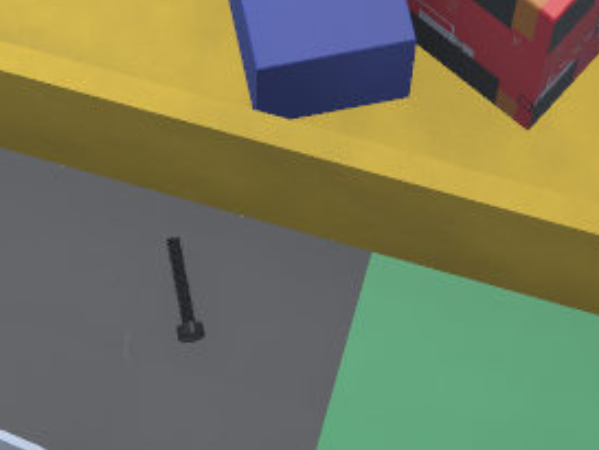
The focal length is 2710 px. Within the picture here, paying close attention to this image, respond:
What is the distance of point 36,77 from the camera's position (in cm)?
89.0

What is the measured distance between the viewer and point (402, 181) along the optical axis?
880mm

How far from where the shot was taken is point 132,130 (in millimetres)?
908

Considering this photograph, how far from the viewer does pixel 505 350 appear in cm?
94.0

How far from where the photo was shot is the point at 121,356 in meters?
0.938

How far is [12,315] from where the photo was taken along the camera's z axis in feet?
3.091
